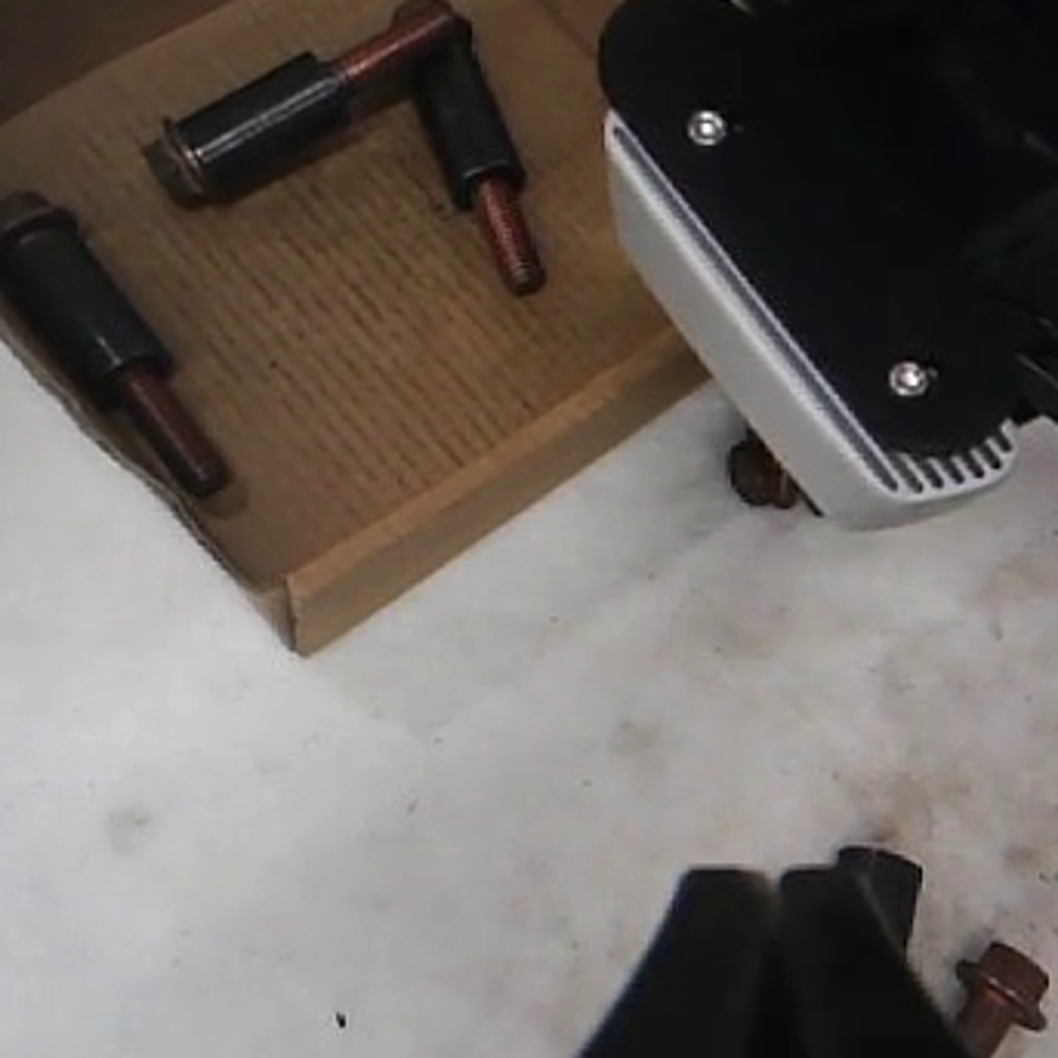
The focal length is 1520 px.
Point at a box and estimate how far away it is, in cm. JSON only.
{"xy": [495, 510], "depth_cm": 31.7}
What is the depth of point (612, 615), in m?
0.330
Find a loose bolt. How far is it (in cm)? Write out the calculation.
Location: (1007, 985)
Edge pixels: (1002, 942), (1002, 1047)
Size in pixels = 1047 - 942 = 105 px
Actual size ≈ 2.0 cm
Distance = focal length × actual size / size in pixels = 1520 × 2.0 / 105 = 29.0 cm
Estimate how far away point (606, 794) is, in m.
0.315
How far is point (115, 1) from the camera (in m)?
0.345
